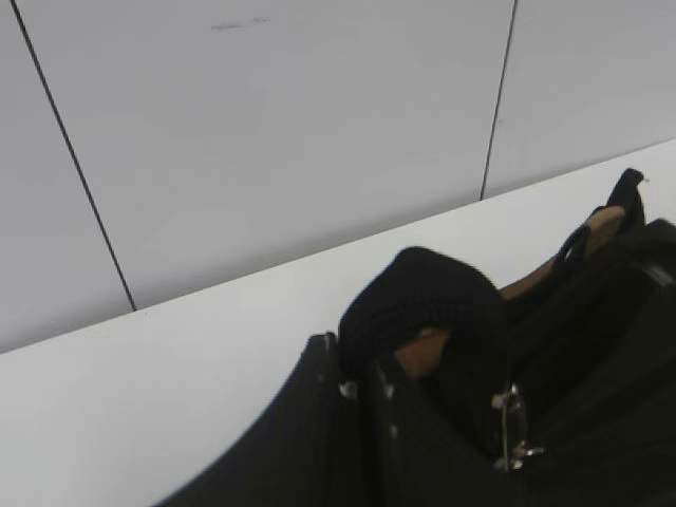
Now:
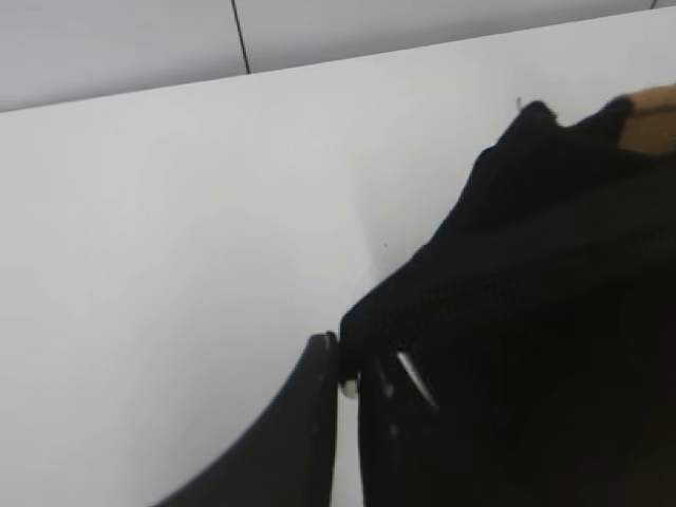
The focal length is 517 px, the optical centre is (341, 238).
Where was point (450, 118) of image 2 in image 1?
[287, 318]
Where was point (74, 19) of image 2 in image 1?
out of view
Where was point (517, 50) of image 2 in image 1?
[339, 247]
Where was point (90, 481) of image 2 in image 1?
out of view
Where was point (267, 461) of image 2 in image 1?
on the gripper
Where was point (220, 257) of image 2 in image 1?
out of view
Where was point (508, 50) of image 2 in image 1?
[332, 248]
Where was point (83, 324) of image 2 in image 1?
out of view
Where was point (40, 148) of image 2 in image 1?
out of view
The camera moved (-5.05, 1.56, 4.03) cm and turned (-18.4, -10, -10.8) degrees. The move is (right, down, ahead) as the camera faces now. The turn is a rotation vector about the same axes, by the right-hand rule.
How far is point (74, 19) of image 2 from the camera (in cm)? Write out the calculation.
Match in image 1: out of view, so can't triangulate
Depth by eye ≈ 38.4 cm
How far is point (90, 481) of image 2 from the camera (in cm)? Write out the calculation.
Match in image 1: out of view, so can't triangulate
Depth by eye ≈ 24.7 cm
